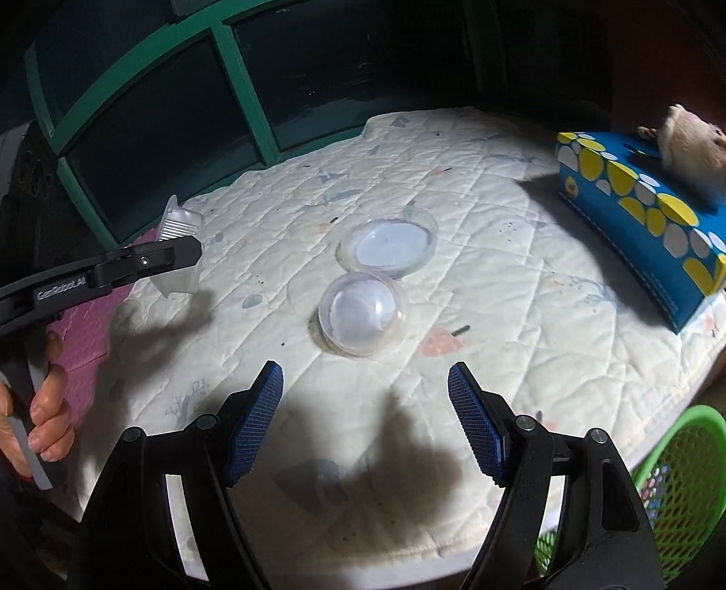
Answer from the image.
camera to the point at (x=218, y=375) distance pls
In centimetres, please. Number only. 21.9
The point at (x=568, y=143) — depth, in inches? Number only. 7.8
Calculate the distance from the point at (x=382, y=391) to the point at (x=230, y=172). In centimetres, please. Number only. 67.9
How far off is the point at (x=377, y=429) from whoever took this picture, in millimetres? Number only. 160
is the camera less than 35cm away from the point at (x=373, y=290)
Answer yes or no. yes
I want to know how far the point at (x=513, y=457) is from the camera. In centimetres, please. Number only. 6.2
